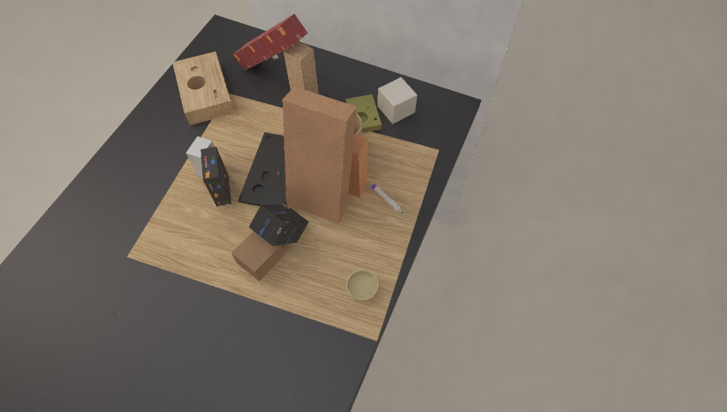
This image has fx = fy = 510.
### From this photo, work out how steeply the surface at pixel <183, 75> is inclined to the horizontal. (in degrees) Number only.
0

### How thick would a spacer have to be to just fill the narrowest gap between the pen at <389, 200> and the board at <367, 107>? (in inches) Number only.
5.4

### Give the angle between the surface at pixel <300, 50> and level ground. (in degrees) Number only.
0

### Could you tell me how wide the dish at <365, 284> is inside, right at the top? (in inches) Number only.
2.1

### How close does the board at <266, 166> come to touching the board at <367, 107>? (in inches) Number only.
4.0

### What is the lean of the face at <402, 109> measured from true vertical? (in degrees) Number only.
0

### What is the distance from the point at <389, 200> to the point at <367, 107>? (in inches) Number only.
9.3

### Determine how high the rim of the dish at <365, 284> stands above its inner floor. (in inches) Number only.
0.5

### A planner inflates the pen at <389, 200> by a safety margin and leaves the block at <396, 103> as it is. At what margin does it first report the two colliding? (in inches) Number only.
6.4

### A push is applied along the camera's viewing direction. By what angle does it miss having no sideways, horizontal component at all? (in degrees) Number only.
30

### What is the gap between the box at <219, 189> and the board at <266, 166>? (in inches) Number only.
0.6

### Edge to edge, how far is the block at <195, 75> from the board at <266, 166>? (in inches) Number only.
3.7

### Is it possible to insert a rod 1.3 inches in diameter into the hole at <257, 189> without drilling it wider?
no

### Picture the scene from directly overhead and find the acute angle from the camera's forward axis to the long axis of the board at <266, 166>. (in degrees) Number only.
12

